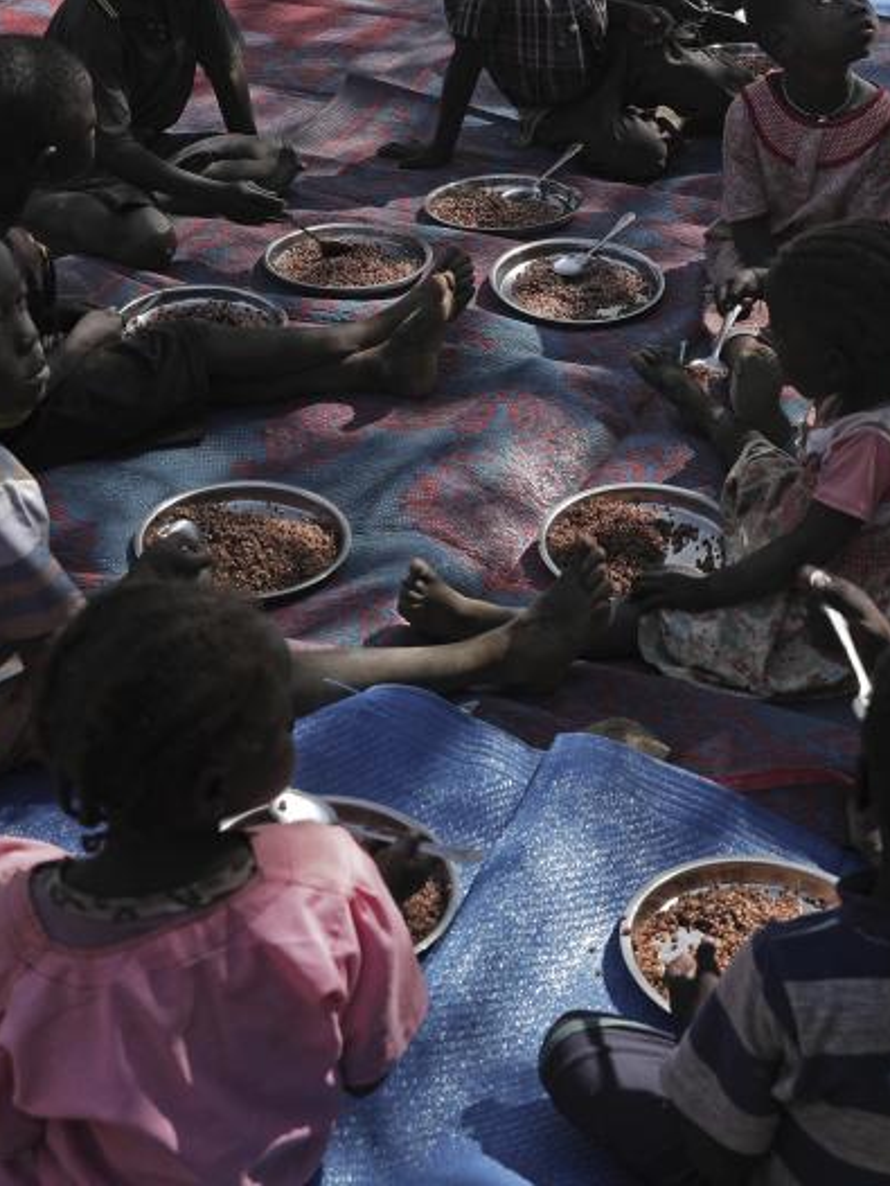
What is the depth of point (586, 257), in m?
4.693
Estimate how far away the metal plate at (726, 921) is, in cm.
273.8
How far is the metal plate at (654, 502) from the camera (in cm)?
364.8
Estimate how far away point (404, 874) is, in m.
2.781
